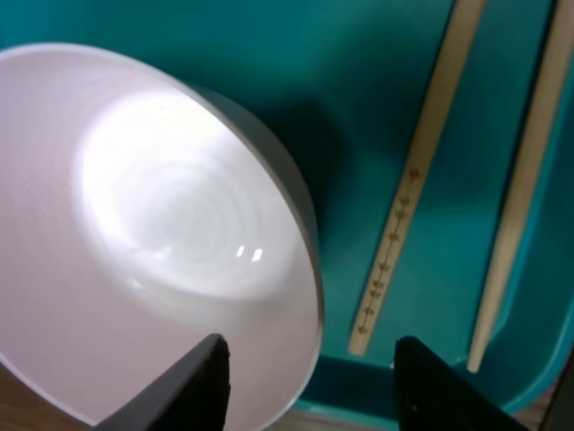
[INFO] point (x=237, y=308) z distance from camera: 5.9 inches
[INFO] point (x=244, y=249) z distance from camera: 5.6 inches
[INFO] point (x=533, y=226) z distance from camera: 4.8 inches
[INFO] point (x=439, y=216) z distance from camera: 5.1 inches
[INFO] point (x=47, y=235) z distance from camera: 5.5 inches
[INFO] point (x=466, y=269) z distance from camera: 5.2 inches
